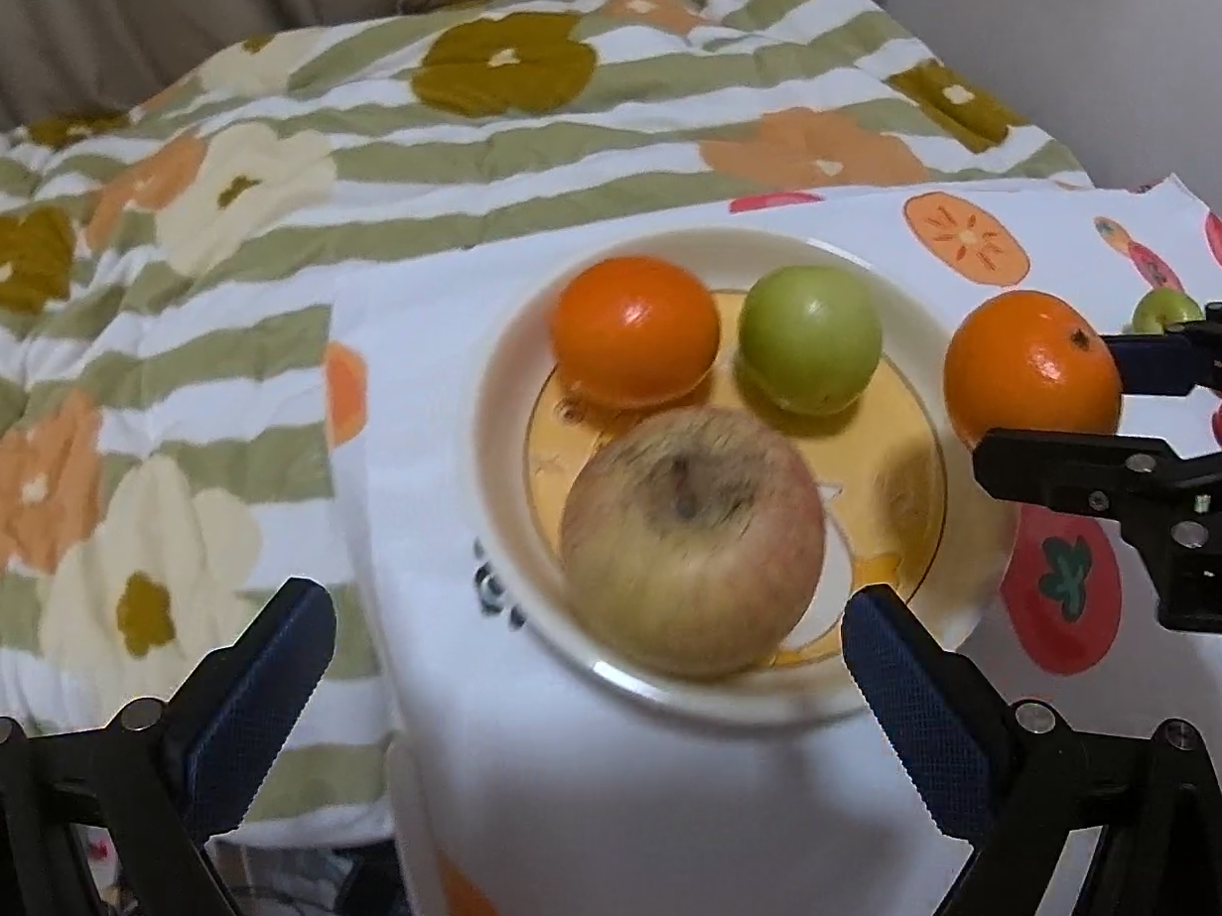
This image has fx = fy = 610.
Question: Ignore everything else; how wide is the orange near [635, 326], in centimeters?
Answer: 5.7 cm.

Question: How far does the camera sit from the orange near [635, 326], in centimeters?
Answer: 19.5 cm.

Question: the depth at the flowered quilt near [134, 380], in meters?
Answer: 0.508 m.

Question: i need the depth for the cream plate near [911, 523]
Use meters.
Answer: 0.199 m.

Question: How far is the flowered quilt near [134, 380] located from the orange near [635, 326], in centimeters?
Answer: 58.1 cm.

